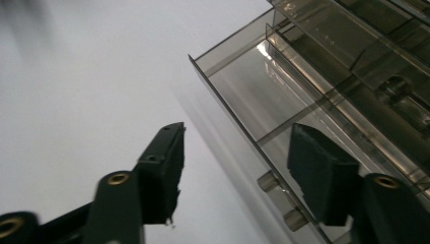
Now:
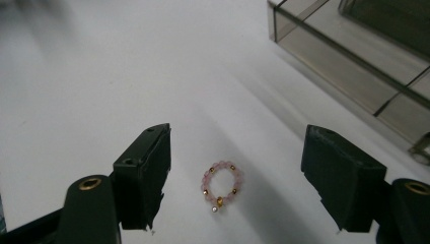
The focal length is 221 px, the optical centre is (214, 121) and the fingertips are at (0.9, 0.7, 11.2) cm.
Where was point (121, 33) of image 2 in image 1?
[92, 43]
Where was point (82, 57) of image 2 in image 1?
[56, 62]
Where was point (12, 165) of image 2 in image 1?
out of view
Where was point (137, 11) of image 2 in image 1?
[108, 24]
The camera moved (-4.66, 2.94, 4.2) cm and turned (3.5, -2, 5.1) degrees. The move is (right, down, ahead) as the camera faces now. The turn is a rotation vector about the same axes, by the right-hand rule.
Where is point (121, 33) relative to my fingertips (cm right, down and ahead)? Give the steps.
In image 1: (92, 43)
Lens distortion: small
Corrected for the turn = (92, 43) rotated by (-3.5, 2, -5.1) degrees = (98, 69)
Shift in y = 69 - 33 = 36 px
Pixels from centre = 69 - 121 = -52 px
Depth = (focal length · move down - pixels from centre · move ahead) / shift = (221 · 2.94 - (-52) · 4.2) / 36 = (649.74 - (-218.4)) / 36 = 868.14 / 36 = 24.1 cm
Right of the camera ≈ -10.3 cm
Down from the camera ≈ -9.7 cm
Offset = (right, down, depth) - fingertips = (-10.3, -9.7, 24.1) - (0.9, 0.7, 11.2) = (-11.2, -10.4, 12.9) cm
Between the fingers? no
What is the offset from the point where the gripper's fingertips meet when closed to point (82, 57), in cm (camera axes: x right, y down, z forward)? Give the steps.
In image 1: (56, 62)
Lens distortion: small
Corrected for the turn = (56, 62) rotated by (-3.5, 2, -5.1) degrees = (65, 91)
Shift in y = 91 - 57 = 34 px
Pixels from centre = 91 - 121 = -30 px
Depth = (focal length · move down - pixels from centre · move ahead) / shift = (221 · 2.94 - (-30) · 4.2) / 34 = (649.74 - (-126)) / 34 = 775.74 / 34 = 22.8 cm
Right of the camera = (x - centre x) · depth / focal length = (82 - 214) · 22.8 / 221 = -13.6 cm
Down from the camera = (y - centre y) · depth / focal length = (57 - 121) · 22.8 / 221 = -6.6 cm
Offset = (right, down, depth) - fingertips = (-13.6, -6.6, 22.8) - (0.9, 0.7, 11.2) = (-14.5, -7.3, 11.6) cm
Between the fingers? no
